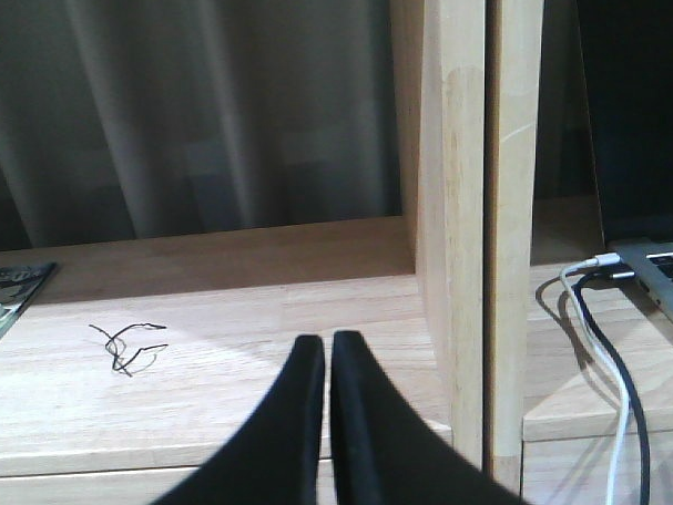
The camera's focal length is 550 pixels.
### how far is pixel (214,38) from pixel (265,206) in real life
19.7 centimetres

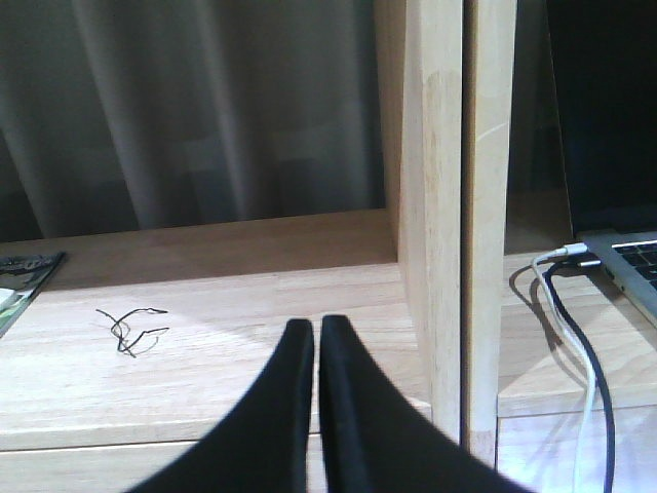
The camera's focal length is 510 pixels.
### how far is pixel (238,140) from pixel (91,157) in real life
18.6 centimetres

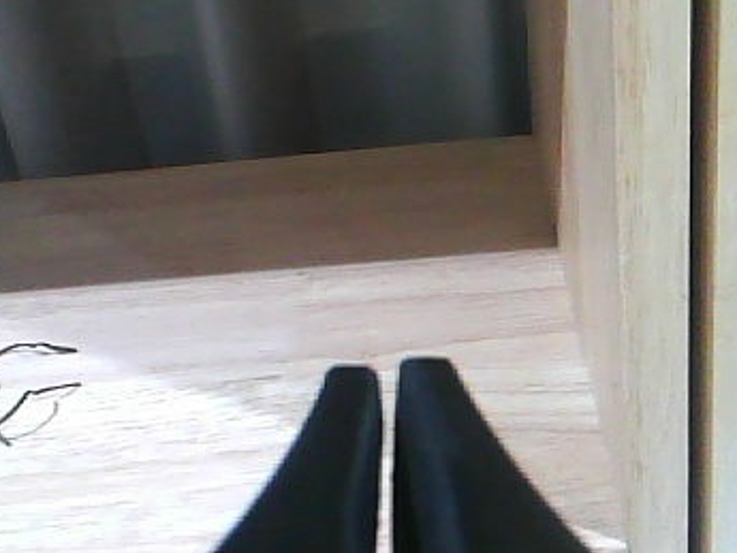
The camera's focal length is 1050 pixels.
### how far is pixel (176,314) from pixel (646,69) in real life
27.1 centimetres

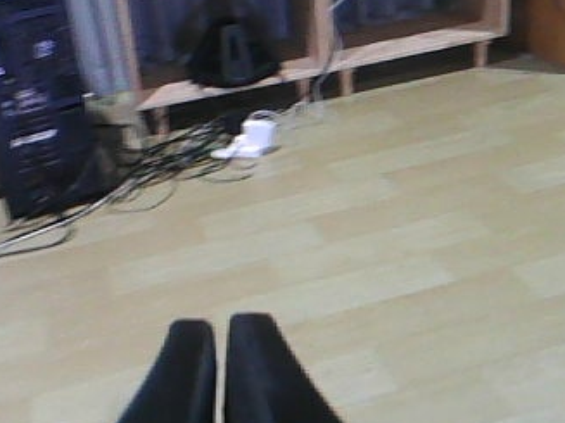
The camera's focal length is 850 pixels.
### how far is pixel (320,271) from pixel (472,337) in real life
35.9 centimetres

